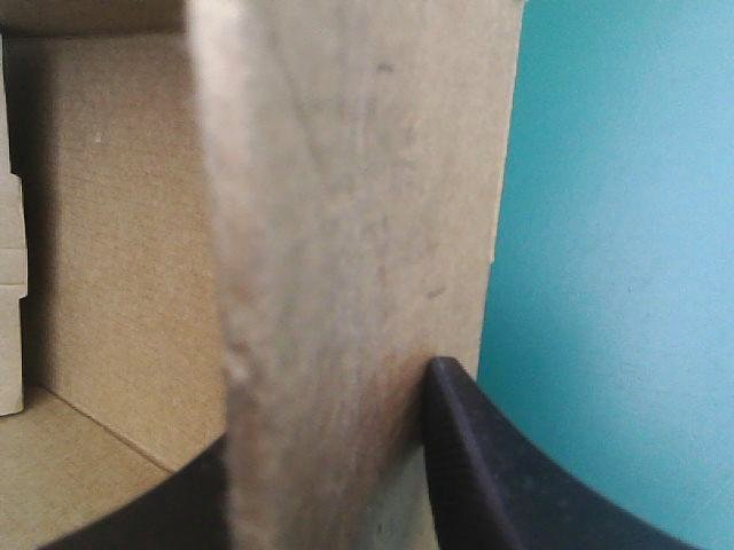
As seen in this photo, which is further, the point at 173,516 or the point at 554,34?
the point at 554,34

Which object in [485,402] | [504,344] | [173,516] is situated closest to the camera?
[173,516]

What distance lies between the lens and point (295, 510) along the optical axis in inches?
3.07

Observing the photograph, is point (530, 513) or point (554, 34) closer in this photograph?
point (530, 513)

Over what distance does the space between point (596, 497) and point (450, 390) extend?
33 millimetres

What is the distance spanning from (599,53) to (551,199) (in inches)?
3.76

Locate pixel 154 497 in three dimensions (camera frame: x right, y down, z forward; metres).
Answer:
(-0.026, 0.030, 0.069)

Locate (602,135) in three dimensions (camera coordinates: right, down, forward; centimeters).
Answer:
(13.2, -6.3, 31.8)

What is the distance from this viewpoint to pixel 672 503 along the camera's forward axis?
0.251 m

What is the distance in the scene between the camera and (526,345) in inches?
11.68

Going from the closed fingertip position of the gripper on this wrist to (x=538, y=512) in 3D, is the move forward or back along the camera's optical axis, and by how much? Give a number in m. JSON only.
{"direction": "back", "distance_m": 0.055}

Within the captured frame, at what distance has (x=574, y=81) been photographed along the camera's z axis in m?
0.336

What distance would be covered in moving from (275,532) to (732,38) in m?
0.347

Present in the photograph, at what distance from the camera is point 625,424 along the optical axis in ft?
0.878

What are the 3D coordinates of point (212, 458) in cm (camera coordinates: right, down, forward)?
(-2.1, 2.9, 7.9)

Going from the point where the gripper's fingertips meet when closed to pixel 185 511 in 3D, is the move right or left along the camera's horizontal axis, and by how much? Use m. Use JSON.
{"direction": "left", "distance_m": 0.022}

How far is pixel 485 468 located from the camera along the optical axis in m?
0.078

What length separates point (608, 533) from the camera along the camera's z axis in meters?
0.063

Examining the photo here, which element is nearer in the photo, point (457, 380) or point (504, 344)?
point (457, 380)

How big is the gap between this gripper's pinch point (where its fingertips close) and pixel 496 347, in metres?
0.194

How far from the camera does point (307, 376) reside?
76 mm

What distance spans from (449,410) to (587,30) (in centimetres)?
31.8

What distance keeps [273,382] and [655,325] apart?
0.254m

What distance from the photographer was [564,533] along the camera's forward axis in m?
0.062

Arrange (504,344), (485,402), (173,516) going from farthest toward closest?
1. (504,344)
2. (485,402)
3. (173,516)

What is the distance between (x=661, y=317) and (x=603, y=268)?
0.117 feet

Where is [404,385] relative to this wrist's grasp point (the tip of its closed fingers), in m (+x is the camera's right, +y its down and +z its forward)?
(0.006, -0.006, -0.016)
